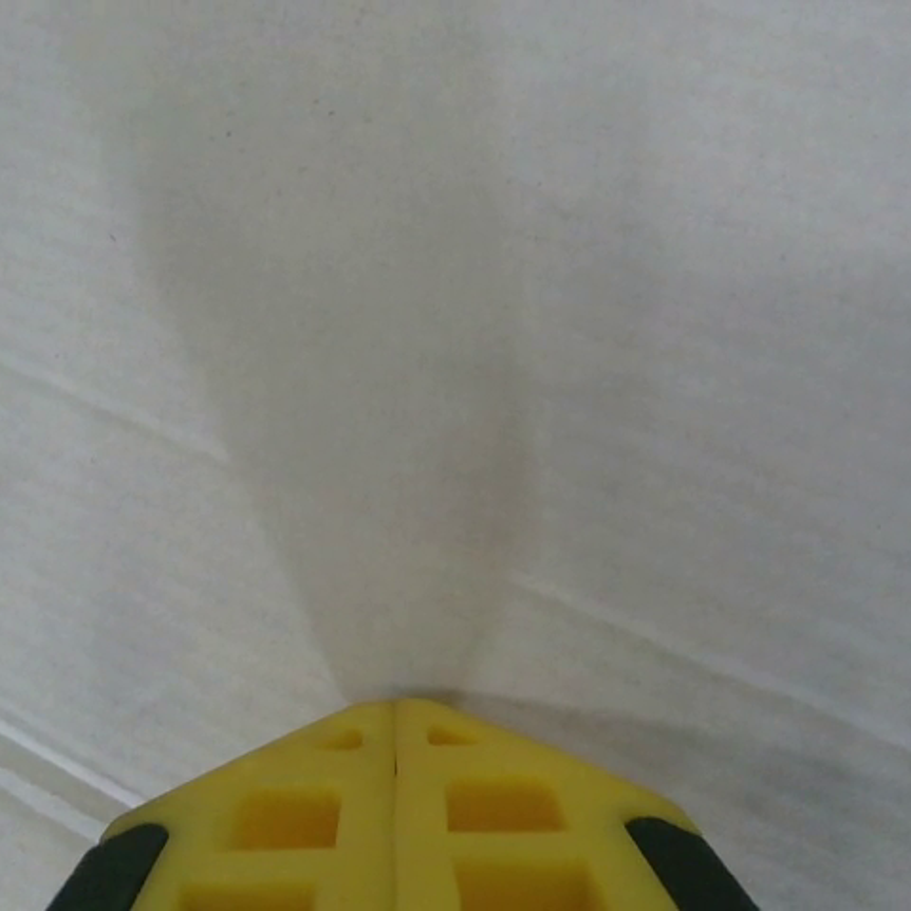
Q1. Forward distance along the approach axis, fingertips to the white cardboard seen at (x=262, y=365) in centimeters?
A1. 2.6 centimetres

Q2. To center the white cardboard seen at (x=262, y=365) on the gripper's axis, what sideways and vertical motion is required?
A: 1.7 centimetres to the left, 4.0 centimetres up
B: 1.7 centimetres to the left, 4.0 centimetres down
A2. A

